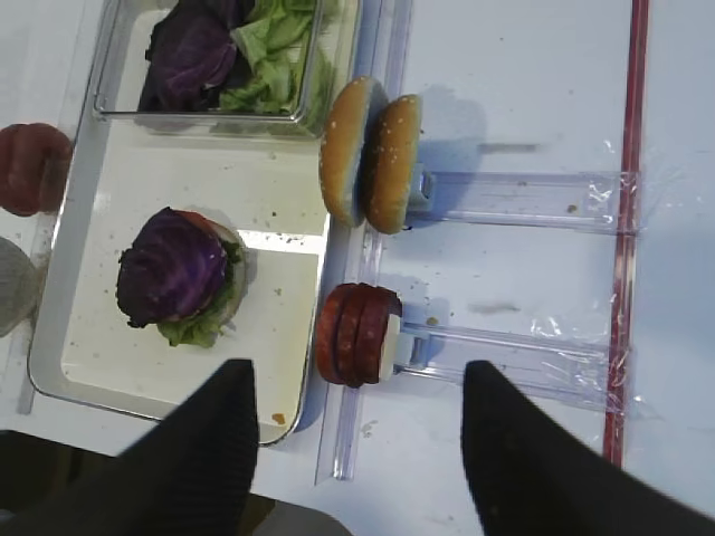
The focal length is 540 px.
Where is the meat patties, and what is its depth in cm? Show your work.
Pixel: (354, 335)
Edge pixels: (348, 385), (364, 284)
Apparent size = √((364 - 348)² + (385 - 284)²) = 102 px
Physical size ≈ 6.4 cm
Depth = focal length · physical size / apparent size = 540 · 6.4 / 102 = 33.9 cm
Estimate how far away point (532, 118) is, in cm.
37.8
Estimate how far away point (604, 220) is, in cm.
35.0
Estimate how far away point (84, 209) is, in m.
0.489
